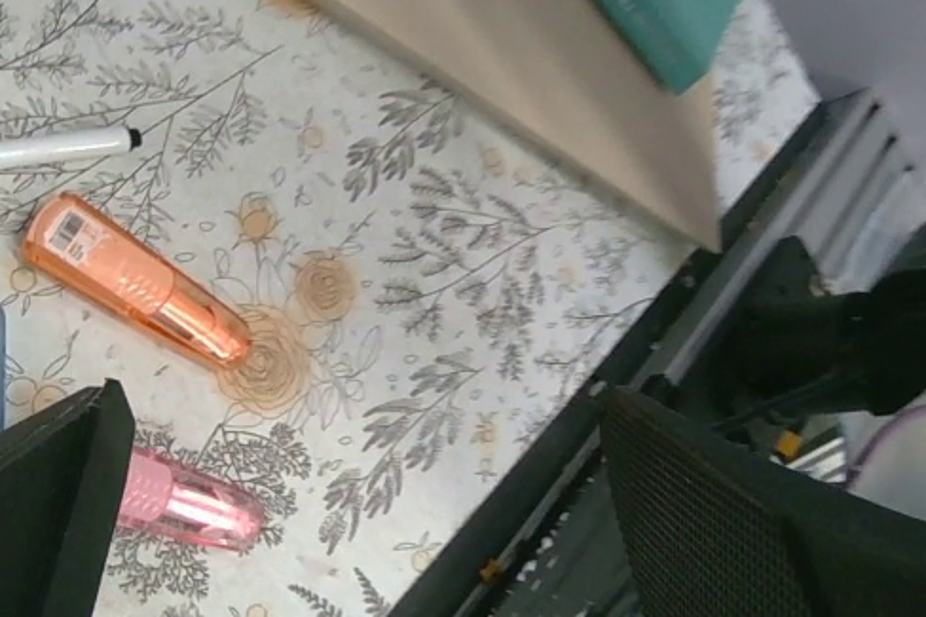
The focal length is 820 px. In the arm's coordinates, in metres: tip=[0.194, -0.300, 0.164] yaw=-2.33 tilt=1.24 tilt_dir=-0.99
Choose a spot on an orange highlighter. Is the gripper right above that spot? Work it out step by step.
Orange highlighter: pixel (133, 283)
Spot straight below the gripper: (115, 461)
Offset right in the image ≈ -0.004 m
Offset up in the image ≈ 0.058 m
Image right, in the arm's axes = (cos(yaw), sin(yaw)) = (cos(-2.33), sin(-2.33)) = (-0.688, -0.725)
Image up, in the arm's axes = (-sin(yaw), cos(yaw)) = (0.725, -0.688)
Move = offset right × image right + offset up × image up = -0.004 × (-0.688, -0.725) + 0.058 × (0.725, -0.688) = (0.045, -0.037) m
New position = tip + move = (0.194, -0.300) + (0.045, -0.037) = (0.239, -0.337) m
Length of the move = √(0.045² + (-0.037)²) = 0.058 m
Lined up (within 0.02 m)? 0.058 ≥ 0.02, so no
